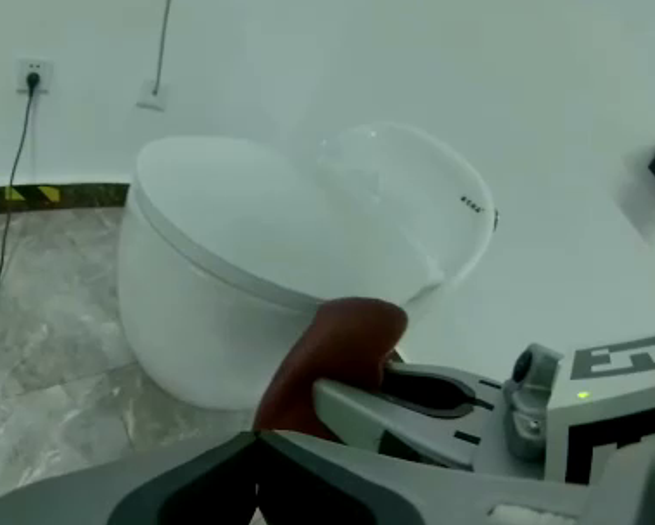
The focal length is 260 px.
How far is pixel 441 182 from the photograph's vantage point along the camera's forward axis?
0.508 metres

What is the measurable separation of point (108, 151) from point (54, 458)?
2.663ft

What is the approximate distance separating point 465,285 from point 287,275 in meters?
0.697

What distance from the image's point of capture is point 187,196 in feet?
0.692

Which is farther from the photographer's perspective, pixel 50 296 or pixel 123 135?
pixel 123 135

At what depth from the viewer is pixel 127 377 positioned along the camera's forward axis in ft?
1.268

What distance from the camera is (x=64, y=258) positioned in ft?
1.515

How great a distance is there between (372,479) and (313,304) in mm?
159

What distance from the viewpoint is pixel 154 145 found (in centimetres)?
25.1

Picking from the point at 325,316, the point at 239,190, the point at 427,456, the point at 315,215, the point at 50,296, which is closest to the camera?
the point at 427,456

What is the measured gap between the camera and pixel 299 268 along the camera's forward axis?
8.95 inches

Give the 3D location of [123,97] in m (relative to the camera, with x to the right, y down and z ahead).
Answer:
(-0.531, -0.492, 0.536)

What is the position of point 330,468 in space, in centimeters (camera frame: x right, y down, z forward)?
(0.4, 6.3, 6.7)

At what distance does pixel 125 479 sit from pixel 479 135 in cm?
93.2

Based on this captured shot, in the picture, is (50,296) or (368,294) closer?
(368,294)

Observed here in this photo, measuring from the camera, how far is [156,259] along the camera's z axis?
0.642 ft

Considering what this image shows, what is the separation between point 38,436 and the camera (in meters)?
0.204
